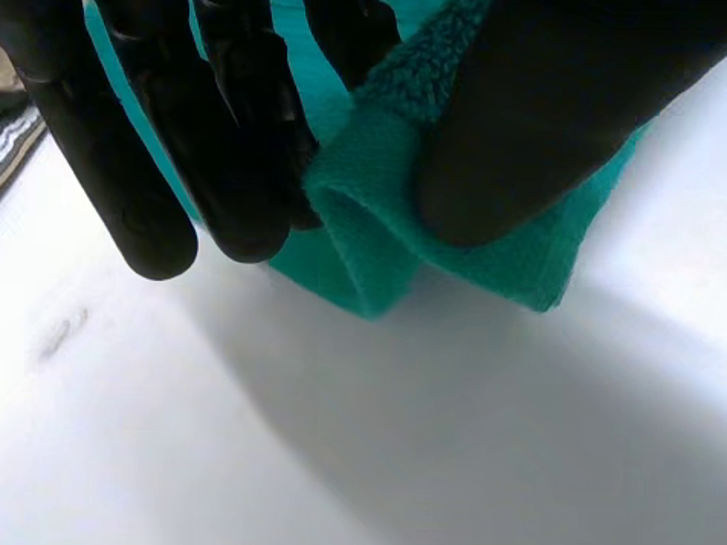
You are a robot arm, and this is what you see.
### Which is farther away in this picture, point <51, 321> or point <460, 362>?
Point <51, 321>.

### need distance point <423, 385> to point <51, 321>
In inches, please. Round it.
Approx. 6 in.

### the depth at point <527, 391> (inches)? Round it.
Approx. 6 in.

